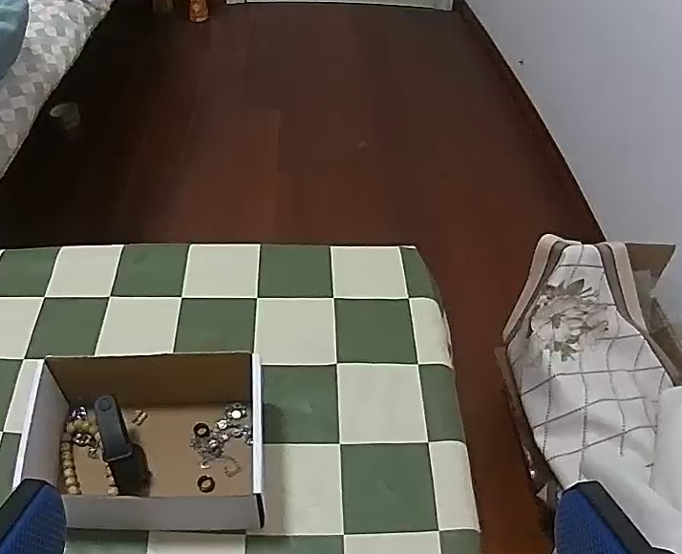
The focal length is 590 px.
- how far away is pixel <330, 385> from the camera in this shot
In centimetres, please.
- Roughly 52.2 cm from the viewpoint.
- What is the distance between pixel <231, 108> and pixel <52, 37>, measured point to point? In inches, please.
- ~27.0 in
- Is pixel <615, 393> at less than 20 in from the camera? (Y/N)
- N.
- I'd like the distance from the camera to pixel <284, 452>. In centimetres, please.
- The camera is 47.4 cm from pixel <284, 452>.
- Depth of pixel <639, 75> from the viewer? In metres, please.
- 1.072 m from the camera.
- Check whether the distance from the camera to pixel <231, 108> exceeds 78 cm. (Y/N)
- Y.
